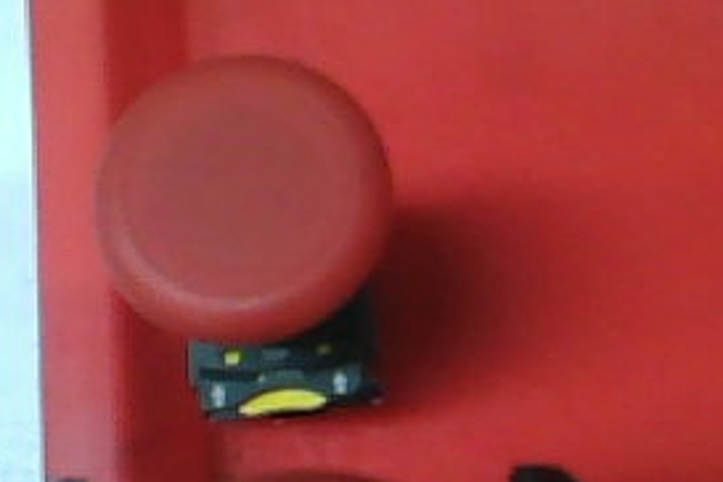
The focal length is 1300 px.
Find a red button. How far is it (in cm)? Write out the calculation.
Location: (242, 178)
Endpoints: (99, 198), (390, 198)
Size in pixels = 390 - 99 = 291 px
Real size ~ 3.7 cm
Distance = focal length * real size / size in pixels = 1300 * 3.7 / 291 = 16.5 cm
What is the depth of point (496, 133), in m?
0.245
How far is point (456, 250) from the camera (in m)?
0.238
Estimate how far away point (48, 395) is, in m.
0.205
